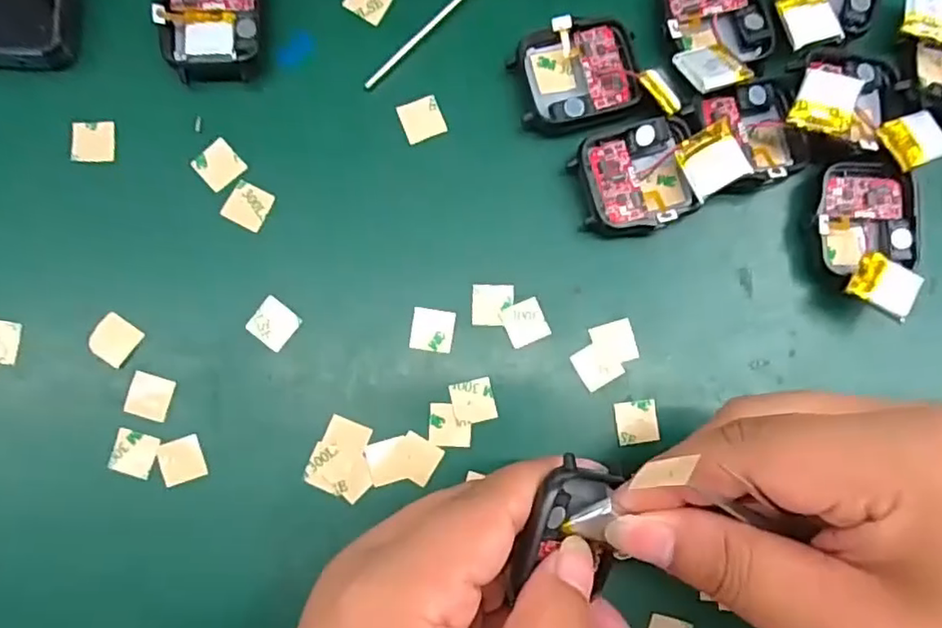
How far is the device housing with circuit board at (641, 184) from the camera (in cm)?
22.9
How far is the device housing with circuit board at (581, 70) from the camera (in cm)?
23.4
